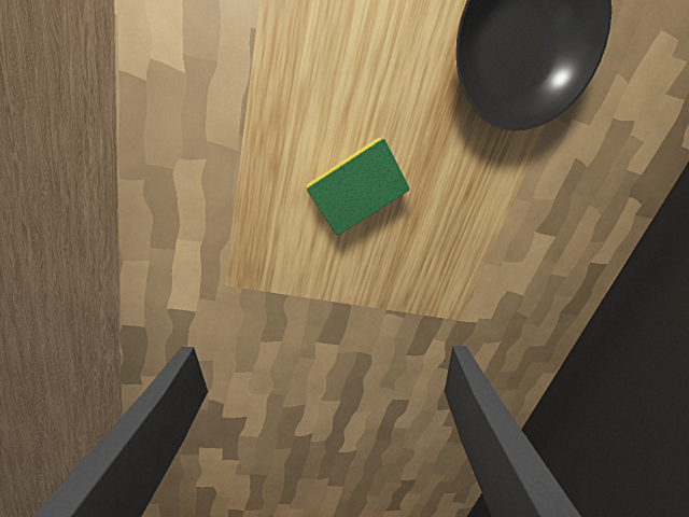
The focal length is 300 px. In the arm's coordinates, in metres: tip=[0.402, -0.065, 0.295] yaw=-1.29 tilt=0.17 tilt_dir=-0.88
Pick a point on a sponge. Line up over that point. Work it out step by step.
Sponge: at (357, 186)
Where the gripper would land: (306, 200)
Gap right in the image ≈ 0.061 m
Gap up in the image ≈ 0.020 m
Image right, in the arm's axes = (cos(yaw), sin(yaw)) = (cos(-1.29), sin(-1.29)) = (0.277, -0.961)
Image up, in the arm's axes = (-sin(yaw), cos(yaw)) = (0.961, 0.277)
Move = gap right × image right + gap up × image up = 0.061 × (0.277, -0.961) + 0.020 × (0.961, 0.277) = (0.036, -0.053) m
New position = tip + move = (0.402, -0.065) + (0.036, -0.053) = (0.438, -0.118) m
Distance to move = √(0.036² + (-0.053)²) = 0.064 m
Already lined up (within 0.02 m)? 0.064 ≥ 0.02, so no
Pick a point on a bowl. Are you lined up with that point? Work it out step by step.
Bowl: at (529, 57)
Where the gripper would land: (306, 200)
Gap right in the image ≈ 0.264 m
Gap up in the image ≈ 0.154 m
Image right, in the arm's axes = (cos(yaw), sin(yaw)) = (cos(-1.29), sin(-1.29)) = (0.277, -0.961)
Image up, in the arm's axes = (-sin(yaw), cos(yaw)) = (0.961, 0.277)
Move = gap right × image right + gap up × image up = 0.264 × (0.277, -0.961) + 0.154 × (0.961, 0.277) = (0.221, -0.211) m
New position = tip + move = (0.402, -0.065) + (0.221, -0.211) = (0.623, -0.276) m
Distance to move = √(0.221² + (-0.211)²) = 0.306 m
Lined up (within 0.02 m)? 0.306 ≥ 0.02, so no
